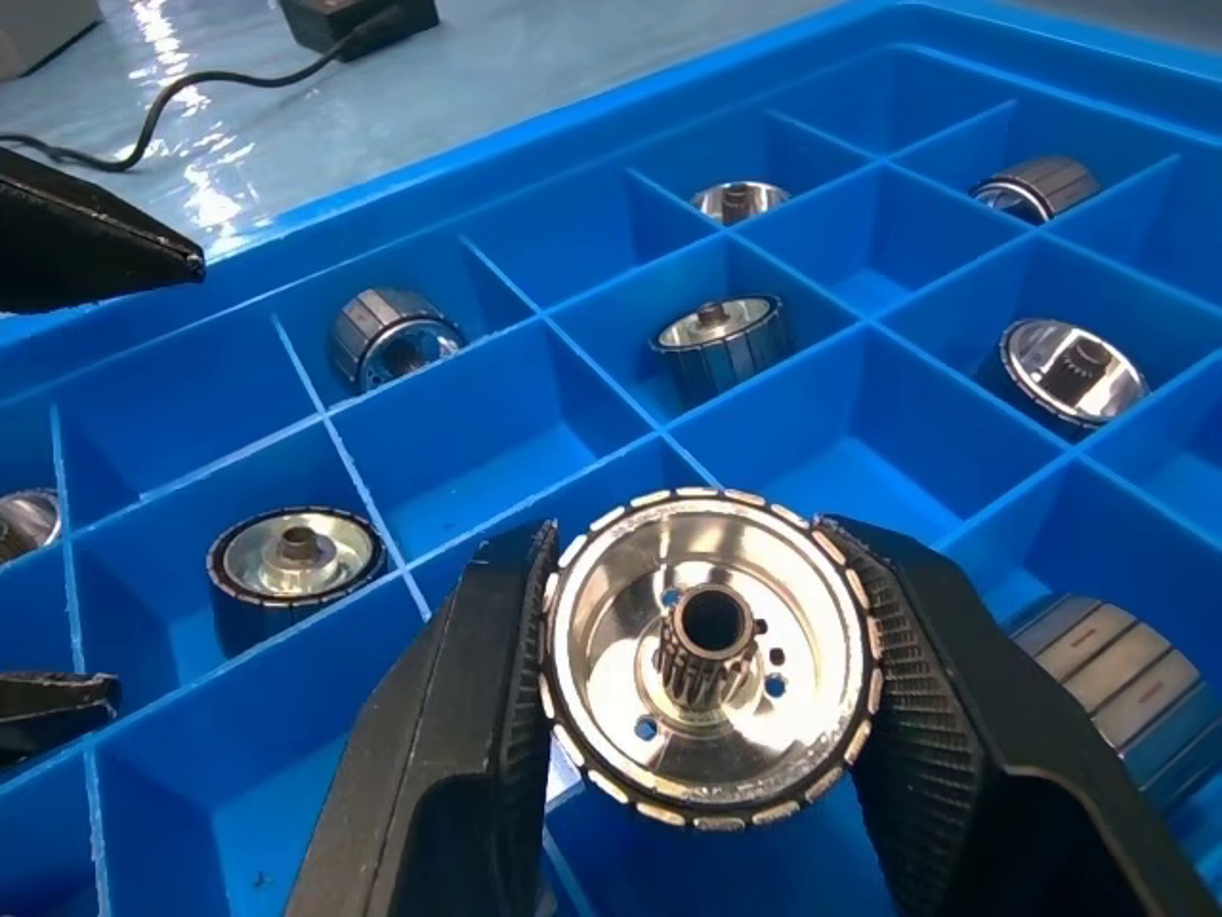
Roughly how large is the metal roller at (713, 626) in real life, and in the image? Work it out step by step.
Actual span ~ 3.5 cm
Edges: (709, 828), (716, 491)
Span in pixels = sqrt((716 - 709)**2 + (828 - 491)**2) = 337 px
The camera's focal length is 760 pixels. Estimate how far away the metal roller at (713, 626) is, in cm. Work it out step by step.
Depth = focal length * actual span / span in pixels = 760 * 3.5 / 337 = 7.9 cm
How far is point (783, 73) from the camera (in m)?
0.233
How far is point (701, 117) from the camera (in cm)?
22.8
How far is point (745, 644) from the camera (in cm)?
7.3
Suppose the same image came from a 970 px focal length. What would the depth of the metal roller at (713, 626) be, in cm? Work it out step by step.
Depth = focal length * actual span / span in pixels = 970 * 3.5 / 337 = 10.1 cm
